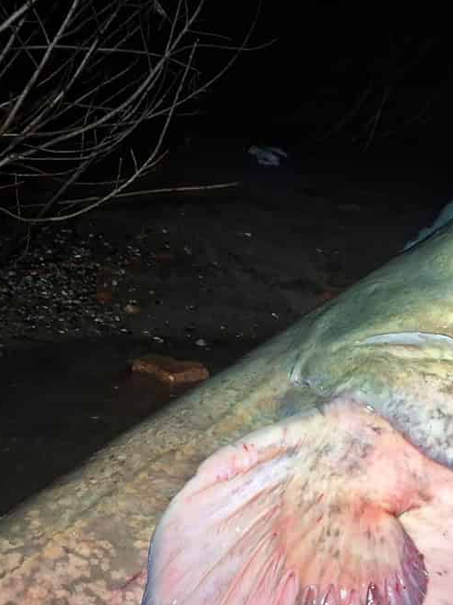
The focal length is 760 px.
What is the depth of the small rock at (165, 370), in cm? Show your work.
Edges: (130, 365), (209, 376)
Real size ≈ 36.0 cm
Apparent size = √((209 - 130)² + (376 - 365)²) = 80 px
Distance = focal length × real size / apparent size = 760 × 36.0 / 80 = 342.0 cm
